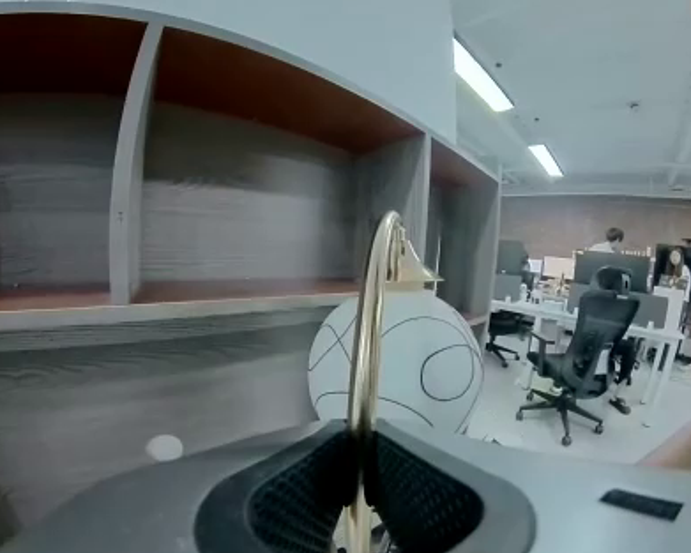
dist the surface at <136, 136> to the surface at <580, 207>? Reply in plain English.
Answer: Around 5394 mm, point to point.
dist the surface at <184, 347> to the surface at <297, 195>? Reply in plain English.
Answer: Around 241 mm, point to point.
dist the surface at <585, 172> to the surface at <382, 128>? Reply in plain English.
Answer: Around 5058 mm, point to point.
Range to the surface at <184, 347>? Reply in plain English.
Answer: About 286 mm from the camera.
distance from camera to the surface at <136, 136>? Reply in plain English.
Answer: Maybe 147 mm.
